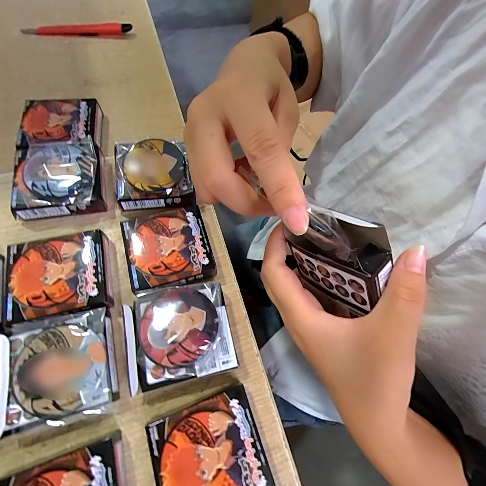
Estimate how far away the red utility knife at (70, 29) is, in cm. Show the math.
Opposite edges: (21, 29), (132, 29)
Actual span parallel to the image plane: about 15.3 cm
Apparent span = 132 - 21 = 111 px
Focal length: about 260 px
Distance = focal length * actual span / apparent span = 260 * 15.3 / 111 = 35.8 cm
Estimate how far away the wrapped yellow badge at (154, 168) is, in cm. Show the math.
Opposite edges: (117, 168), (189, 168)
Actual span parallel to the image plane: about 6.8 cm
Apparent span = 189 - 117 = 72 px
Distance = focal length * actual span / apparent span = 260 * 6.8 / 72 = 24.6 cm
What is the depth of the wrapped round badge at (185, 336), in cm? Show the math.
Opposite edges: (134, 343), (229, 321)
Actual span parallel to the image plane: about 7.1 cm
Apparent span = sqrt((229 - 134)^2 + (343 - 321)^2) = 98 px
Distance = focal length * actual span / apparent span = 260 * 7.1 / 98 = 18.8 cm
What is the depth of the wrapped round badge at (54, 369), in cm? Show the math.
Opposite edges: (104, 308), (5, 429)
Actual span parallel to the image plane: about 10.7 cm
Apparent span = sqrt((104 - 5)^2 + (429 - 308)^2) = 156 px
Distance = focal length * actual span / apparent span = 260 * 10.7 / 156 = 17.8 cm
